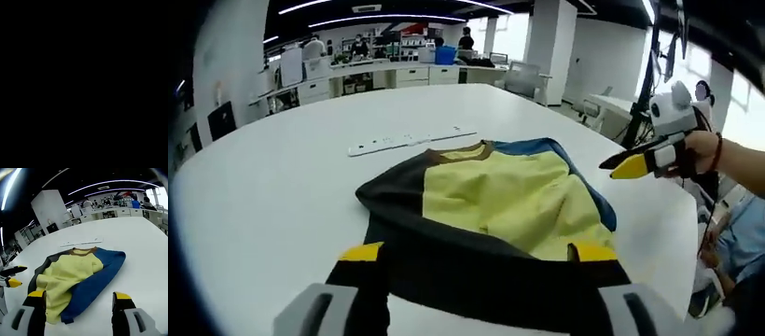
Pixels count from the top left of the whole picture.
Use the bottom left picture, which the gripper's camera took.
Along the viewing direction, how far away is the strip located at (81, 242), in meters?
About 0.447 meters from the camera.
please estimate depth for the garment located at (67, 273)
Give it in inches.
About 7.8 inches.
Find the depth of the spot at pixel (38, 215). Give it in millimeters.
I'd say 2408 millimeters.
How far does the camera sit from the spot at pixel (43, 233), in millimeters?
Looks like 2940 millimeters.
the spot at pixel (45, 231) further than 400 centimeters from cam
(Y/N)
N
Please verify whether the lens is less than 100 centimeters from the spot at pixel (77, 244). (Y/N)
Y
